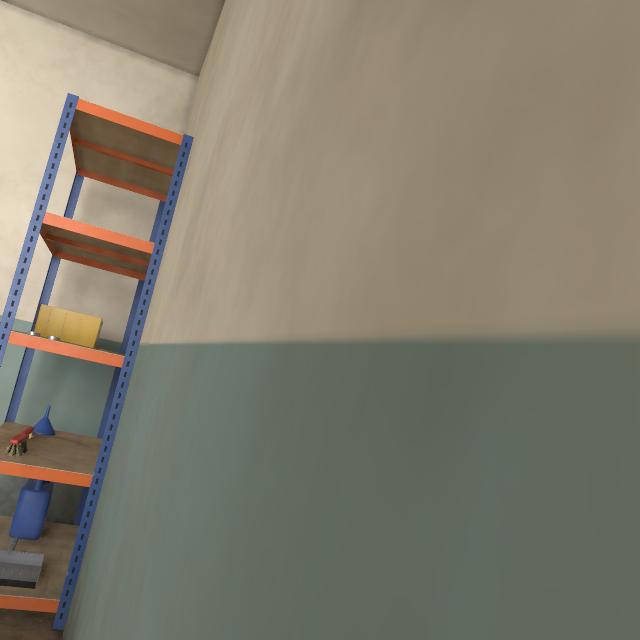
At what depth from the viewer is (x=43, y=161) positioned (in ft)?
10.32

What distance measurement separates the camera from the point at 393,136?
1.006ft

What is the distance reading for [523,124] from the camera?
0.20 meters

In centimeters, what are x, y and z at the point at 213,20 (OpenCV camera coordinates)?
(-51.3, -144.3, 285.6)

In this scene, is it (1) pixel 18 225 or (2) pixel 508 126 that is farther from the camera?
(1) pixel 18 225

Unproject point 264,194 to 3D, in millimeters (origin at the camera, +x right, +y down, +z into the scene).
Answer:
(-56, -127, 601)

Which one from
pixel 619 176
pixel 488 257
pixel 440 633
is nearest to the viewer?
pixel 619 176

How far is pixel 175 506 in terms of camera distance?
625 mm

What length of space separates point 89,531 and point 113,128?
1489mm

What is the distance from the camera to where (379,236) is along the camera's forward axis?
29.0cm

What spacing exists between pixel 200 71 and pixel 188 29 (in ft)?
1.31

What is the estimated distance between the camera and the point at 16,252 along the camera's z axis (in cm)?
308.5

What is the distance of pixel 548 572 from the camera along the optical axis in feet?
0.46

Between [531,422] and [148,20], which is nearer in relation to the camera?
[531,422]

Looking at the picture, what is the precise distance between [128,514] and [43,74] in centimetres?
292.6

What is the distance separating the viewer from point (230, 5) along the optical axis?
2.16 metres

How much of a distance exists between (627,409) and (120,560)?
99.9 cm

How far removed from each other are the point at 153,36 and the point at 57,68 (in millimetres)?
557

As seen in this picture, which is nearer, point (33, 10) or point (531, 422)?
point (531, 422)

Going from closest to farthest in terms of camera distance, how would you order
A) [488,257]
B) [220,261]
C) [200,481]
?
[488,257]
[200,481]
[220,261]

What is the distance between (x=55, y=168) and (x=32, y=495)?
4.532 feet

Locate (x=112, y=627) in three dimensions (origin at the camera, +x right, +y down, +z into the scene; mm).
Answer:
(-298, 442, 852)

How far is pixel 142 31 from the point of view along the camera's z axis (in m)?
3.10
